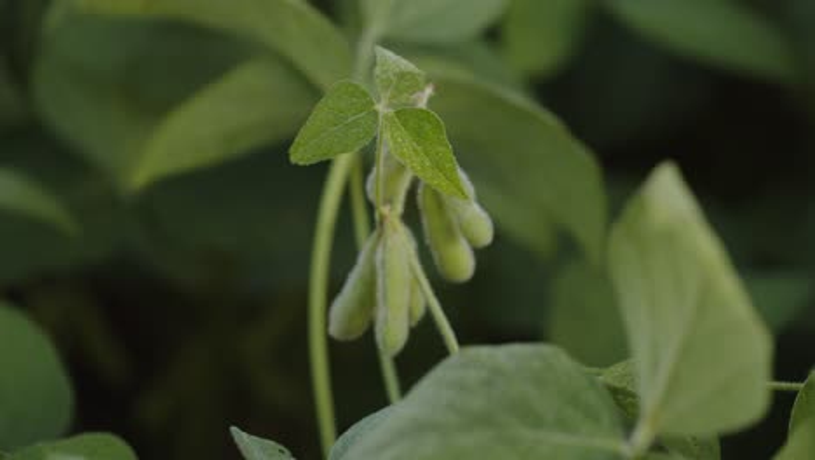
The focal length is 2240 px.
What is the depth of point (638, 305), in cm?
53.9
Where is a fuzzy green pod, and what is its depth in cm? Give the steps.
Location: (392, 288)
Endpoints: (392, 354), (394, 218)
Size in pixels = √((394 - 392)² + (354 - 218)²) = 136 px
True size ≈ 4.1 cm
Depth = focal length · true size / size in pixels = 2240 · 4.1 / 136 = 67.5 cm
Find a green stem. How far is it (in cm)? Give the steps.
Location: (434, 307)
Endpoints: (413, 253), (455, 352)
Size in pixels = √((455 - 413)² + (352 - 253)²) = 108 px
True size ≈ 3.1 cm
Depth = focal length · true size / size in pixels = 2240 · 3.1 / 108 = 64.3 cm
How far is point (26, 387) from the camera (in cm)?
76.8
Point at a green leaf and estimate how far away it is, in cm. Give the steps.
Location: (687, 317)
Endpoints: (652, 175), (718, 432)
Size in pixels = √((718 - 652)² + (432 - 175)²) = 265 px
True size ≈ 6.2 cm
Depth = focal length · true size / size in pixels = 2240 · 6.2 / 265 = 52.4 cm
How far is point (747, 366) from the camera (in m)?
0.513
